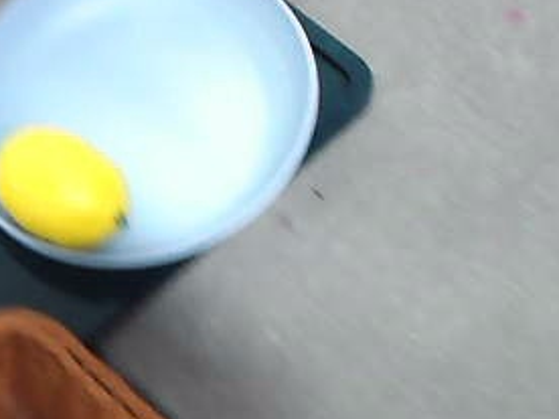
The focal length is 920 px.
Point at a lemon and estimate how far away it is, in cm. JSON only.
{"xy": [57, 185], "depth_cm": 46.1}
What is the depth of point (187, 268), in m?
0.492
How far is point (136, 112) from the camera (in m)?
0.534
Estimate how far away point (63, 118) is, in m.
0.539
